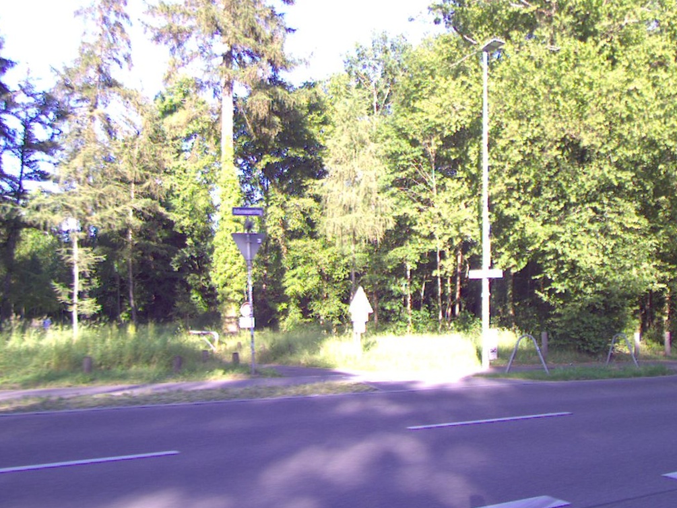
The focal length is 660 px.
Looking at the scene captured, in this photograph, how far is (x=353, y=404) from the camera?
380 inches

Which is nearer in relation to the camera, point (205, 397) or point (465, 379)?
point (205, 397)

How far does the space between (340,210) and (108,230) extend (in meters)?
30.3

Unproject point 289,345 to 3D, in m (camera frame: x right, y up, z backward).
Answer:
(-1.75, -3.14, -23.23)

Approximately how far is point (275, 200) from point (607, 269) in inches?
981

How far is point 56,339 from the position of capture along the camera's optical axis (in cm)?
1404

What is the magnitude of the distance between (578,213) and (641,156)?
7.18ft

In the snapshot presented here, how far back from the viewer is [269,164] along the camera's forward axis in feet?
154

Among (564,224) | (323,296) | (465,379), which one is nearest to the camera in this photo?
(465,379)

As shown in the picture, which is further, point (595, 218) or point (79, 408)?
point (595, 218)

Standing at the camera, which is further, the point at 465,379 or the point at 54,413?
the point at 465,379

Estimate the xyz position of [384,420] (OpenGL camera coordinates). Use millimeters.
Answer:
(584, -2055, -8413)

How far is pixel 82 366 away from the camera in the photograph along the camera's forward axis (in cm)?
1355

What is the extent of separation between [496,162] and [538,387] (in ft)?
31.1

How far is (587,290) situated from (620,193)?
3.07m

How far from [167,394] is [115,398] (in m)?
0.90

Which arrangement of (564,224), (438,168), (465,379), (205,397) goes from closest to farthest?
(205,397) < (465,379) < (564,224) < (438,168)

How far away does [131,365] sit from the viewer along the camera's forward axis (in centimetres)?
1459

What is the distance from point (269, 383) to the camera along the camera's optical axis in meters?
12.3

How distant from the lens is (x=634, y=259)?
21116mm

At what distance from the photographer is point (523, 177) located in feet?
65.7

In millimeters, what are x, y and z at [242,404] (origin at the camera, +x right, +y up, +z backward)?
(-1409, -2124, -9594)

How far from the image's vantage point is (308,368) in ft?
55.4
